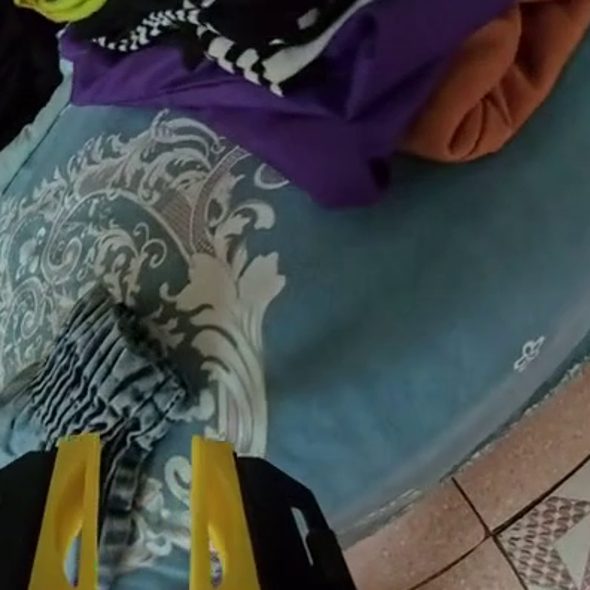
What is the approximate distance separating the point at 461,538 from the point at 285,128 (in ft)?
2.866

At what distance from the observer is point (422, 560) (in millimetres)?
798

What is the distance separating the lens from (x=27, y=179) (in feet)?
2.068

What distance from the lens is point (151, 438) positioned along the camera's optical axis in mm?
280

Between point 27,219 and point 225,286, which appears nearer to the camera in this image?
point 225,286

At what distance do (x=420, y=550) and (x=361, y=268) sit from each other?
2.630 feet

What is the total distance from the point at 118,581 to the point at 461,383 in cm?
32.4

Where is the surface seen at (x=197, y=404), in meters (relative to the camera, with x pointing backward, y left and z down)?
(-0.293, 0.070, 0.078)

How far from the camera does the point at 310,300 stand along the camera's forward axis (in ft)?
0.930

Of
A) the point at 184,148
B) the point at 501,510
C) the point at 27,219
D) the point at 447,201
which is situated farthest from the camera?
the point at 501,510

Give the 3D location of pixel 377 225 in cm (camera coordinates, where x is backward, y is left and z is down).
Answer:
(-27.7, -5.3, -4.5)

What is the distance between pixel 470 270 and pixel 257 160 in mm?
189

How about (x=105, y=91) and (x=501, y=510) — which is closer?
(x=105, y=91)

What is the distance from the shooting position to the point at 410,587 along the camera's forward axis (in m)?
0.781

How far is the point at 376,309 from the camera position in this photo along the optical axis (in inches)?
10.62

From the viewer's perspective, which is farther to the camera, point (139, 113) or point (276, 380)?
point (139, 113)

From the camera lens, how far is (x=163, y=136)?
447 millimetres

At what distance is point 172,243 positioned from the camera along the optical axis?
37.0cm

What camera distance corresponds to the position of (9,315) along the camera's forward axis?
20.21 inches

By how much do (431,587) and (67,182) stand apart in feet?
3.373

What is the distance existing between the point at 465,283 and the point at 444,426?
0.106 meters

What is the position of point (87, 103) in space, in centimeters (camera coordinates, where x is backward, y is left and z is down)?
(-48.5, 23.4, -26.2)

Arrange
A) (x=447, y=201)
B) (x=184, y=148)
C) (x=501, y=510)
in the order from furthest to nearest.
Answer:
(x=501, y=510) > (x=184, y=148) > (x=447, y=201)
